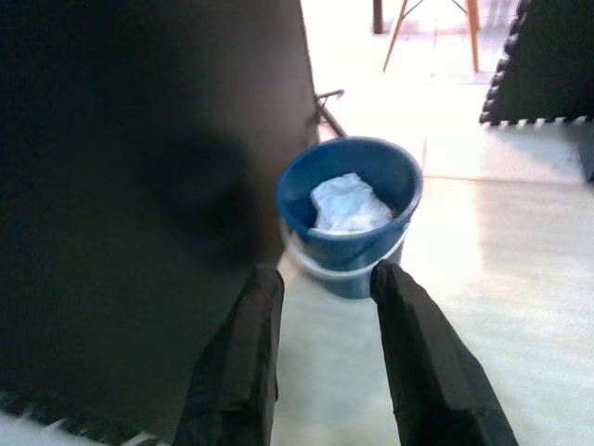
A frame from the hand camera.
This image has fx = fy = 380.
**Question:** width of the bucket near x=350, y=215, in m? Tell me briefly.
**Answer:** Something like 0.263 m.

**Question:** Work out how far the bucket near x=350, y=215 is from the camera's viewpoint. Use m. Tell me briefly.
**Answer:** Estimated at 0.852 m.

